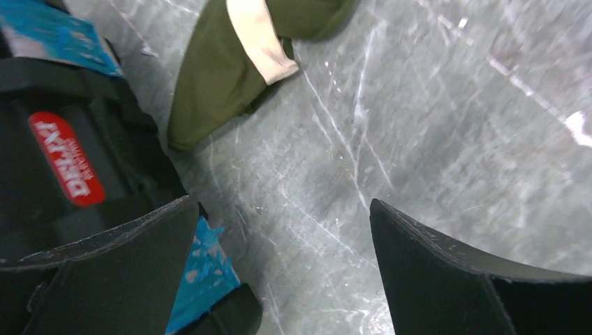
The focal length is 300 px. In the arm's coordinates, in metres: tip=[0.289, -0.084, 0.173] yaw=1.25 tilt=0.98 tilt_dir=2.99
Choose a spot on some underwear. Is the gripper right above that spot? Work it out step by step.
Underwear: pixel (223, 70)
Where the gripper would land: (329, 197)
Error right in the image ≈ -0.101 m
Error up in the image ≈ 0.126 m
Image right, in the arm's axes = (cos(yaw), sin(yaw)) = (cos(1.25), sin(1.25)) = (0.315, 0.949)
Image up, in the arm's axes = (-sin(yaw), cos(yaw)) = (-0.949, 0.315)
Move = error right * image right + error up * image up = -0.101 * (0.315, 0.949) + 0.126 * (-0.949, 0.315) = (-0.151, -0.056) m
New position = tip + move = (0.289, -0.084) + (-0.151, -0.056) = (0.138, -0.140) m
Distance to move = sqrt((-0.151)^2 + (-0.056)^2) = 0.161 m
Lined up (within 0.02 m)? 0.161 >= 0.02, so no
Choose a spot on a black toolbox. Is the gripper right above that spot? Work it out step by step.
Black toolbox: pixel (63, 160)
Where the gripper would land: (329, 197)
Error right in the image ≈ -0.162 m
Error up in the image ≈ 0.025 m
Image right, in the arm's axes = (cos(yaw), sin(yaw)) = (cos(1.25), sin(1.25)) = (0.315, 0.949)
Image up, in the arm's axes = (-sin(yaw), cos(yaw)) = (-0.949, 0.315)
Move = error right * image right + error up * image up = -0.162 * (0.315, 0.949) + 0.025 * (-0.949, 0.315) = (-0.075, -0.146) m
New position = tip + move = (0.289, -0.084) + (-0.075, -0.146) = (0.214, -0.230) m
Distance to move = sqrt((-0.075)^2 + (-0.146)^2) = 0.164 m
Lined up (within 0.02 m)? 0.164 >= 0.02, so no
